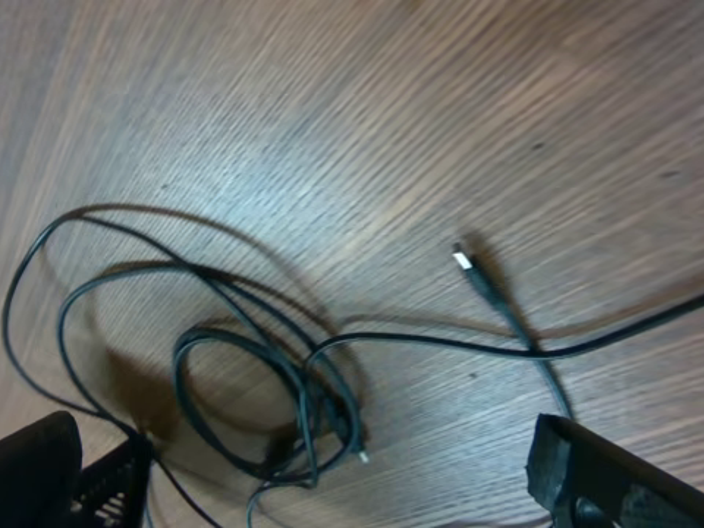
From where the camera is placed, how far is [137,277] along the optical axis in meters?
0.243

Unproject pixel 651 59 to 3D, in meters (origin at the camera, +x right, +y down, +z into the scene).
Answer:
(0.079, -0.054, 0.132)

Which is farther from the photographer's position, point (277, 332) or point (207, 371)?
point (207, 371)

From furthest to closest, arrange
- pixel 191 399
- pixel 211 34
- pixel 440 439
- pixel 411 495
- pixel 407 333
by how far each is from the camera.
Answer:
pixel 191 399 → pixel 411 495 → pixel 440 439 → pixel 407 333 → pixel 211 34

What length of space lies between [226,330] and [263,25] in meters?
0.145

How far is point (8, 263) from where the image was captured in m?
0.280

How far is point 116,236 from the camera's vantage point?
9.21 inches

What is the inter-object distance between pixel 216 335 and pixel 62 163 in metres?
0.114

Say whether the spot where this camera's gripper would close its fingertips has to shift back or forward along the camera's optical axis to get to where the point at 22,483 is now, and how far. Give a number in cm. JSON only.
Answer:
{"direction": "back", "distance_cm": 2.3}

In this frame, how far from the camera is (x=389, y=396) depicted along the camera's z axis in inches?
8.77

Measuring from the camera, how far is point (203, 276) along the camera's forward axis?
0.226m

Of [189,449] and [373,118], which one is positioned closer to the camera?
[373,118]

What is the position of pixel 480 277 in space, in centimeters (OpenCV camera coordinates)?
(4.6, 0.5, 17.7)

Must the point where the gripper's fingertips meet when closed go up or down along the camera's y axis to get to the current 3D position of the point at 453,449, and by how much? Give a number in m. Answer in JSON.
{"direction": "down", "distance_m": 0.052}

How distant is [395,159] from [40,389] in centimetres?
33.6

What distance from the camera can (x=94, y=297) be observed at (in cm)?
26.5

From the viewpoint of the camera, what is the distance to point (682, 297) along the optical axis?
0.159 m

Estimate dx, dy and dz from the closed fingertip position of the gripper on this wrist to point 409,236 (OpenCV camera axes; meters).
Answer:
(0.029, -0.045, 0.085)

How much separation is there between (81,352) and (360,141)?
246mm

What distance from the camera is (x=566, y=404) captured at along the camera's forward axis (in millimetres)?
193

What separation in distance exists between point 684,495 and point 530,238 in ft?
0.352

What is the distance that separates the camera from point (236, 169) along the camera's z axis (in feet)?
0.626

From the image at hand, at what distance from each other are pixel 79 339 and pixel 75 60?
179 mm

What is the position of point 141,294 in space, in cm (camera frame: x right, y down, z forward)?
(-11.4, 1.6, 24.9)

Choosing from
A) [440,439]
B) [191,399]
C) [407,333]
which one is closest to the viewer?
[407,333]

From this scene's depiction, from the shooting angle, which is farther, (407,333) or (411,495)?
(411,495)

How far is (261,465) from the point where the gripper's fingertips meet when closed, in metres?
0.216
